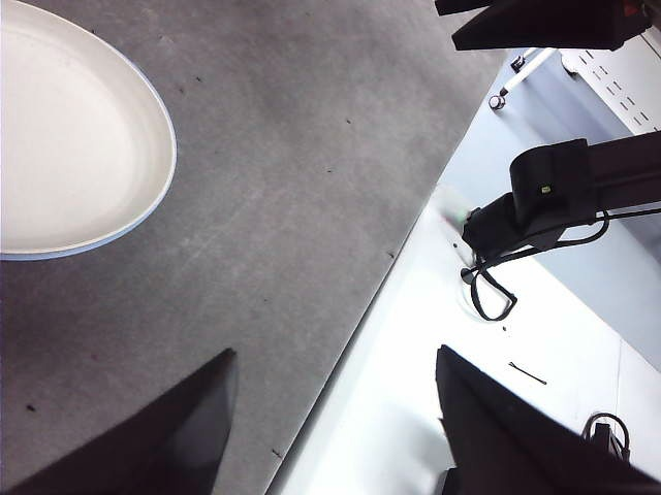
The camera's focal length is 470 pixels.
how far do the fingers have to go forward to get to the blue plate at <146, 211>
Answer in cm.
Approximately 18.7 cm.
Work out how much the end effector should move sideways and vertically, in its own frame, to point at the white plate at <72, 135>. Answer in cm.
19.2 cm left / 2.8 cm up.
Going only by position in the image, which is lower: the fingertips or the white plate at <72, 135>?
The fingertips.
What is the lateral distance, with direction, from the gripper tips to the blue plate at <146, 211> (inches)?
4.9 in left.
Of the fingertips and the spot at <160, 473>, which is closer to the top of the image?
The fingertips.
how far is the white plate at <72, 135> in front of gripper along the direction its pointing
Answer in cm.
Approximately 24.2 cm.
